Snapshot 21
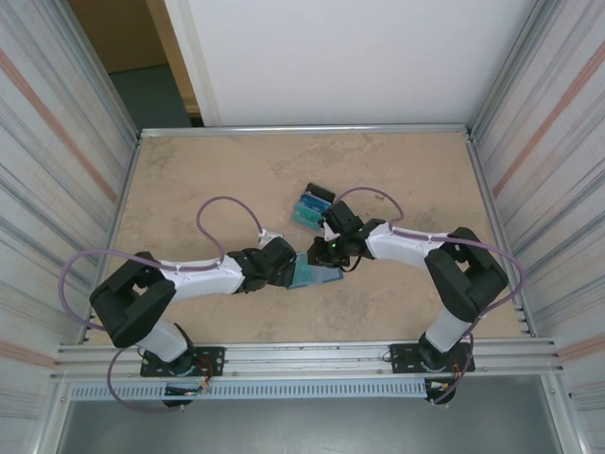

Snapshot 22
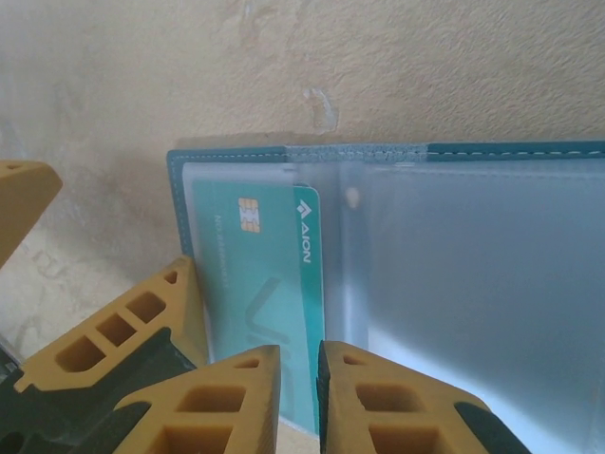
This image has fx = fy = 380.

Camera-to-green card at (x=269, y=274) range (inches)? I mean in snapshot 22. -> 4.8 inches.
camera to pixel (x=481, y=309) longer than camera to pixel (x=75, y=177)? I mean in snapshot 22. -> Nope.
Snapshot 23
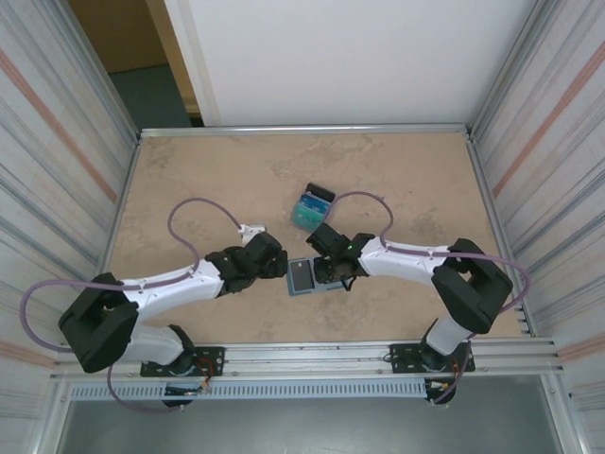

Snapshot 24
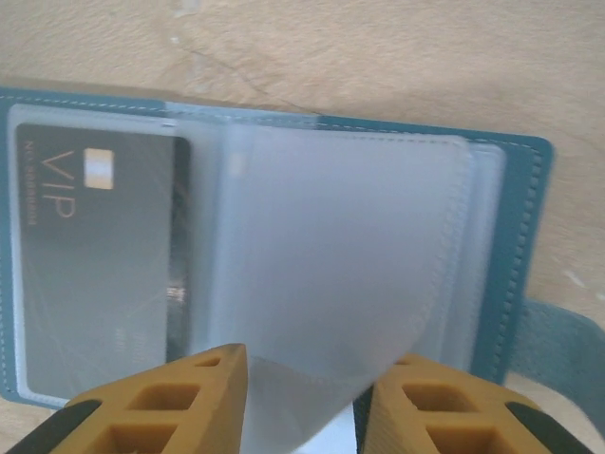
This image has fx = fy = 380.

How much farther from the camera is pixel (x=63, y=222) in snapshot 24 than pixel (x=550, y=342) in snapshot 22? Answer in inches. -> 0.9 inches.
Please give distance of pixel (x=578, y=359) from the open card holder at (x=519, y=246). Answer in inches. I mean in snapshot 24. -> 1.2 inches.
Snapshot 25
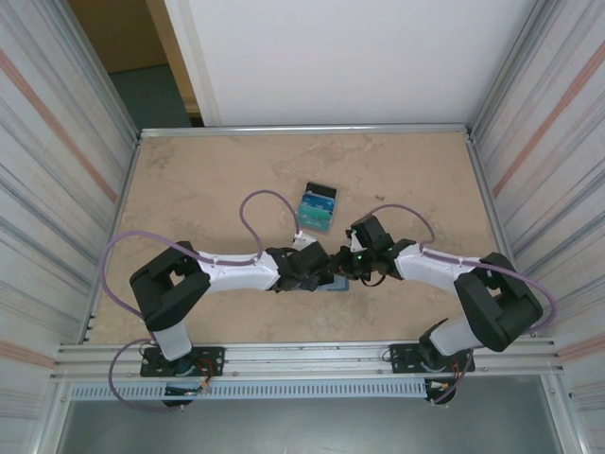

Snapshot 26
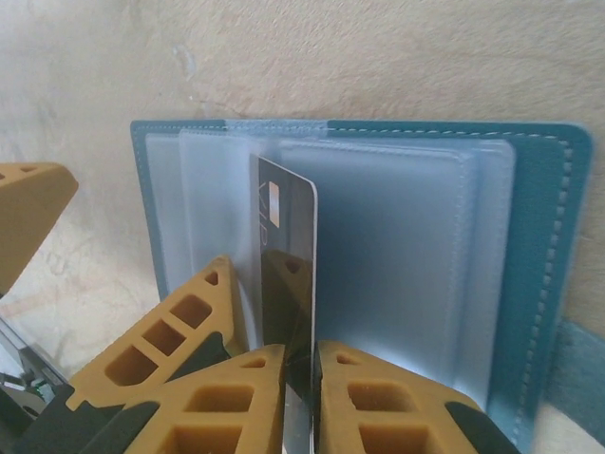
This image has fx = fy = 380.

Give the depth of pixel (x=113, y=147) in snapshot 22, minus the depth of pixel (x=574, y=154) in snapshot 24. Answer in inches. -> 3.2 inches.
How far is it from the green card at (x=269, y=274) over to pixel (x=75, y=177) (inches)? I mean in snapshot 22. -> 5.8 inches.
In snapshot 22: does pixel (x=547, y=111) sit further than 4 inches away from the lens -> Nope.
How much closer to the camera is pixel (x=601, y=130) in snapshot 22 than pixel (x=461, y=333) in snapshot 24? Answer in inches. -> 1.1 inches.
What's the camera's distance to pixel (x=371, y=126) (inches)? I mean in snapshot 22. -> 4.0 inches.
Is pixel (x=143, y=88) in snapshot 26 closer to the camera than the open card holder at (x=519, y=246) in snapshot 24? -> Nope.
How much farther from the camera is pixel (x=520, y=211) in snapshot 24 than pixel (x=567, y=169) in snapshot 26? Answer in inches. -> 0.9 inches.
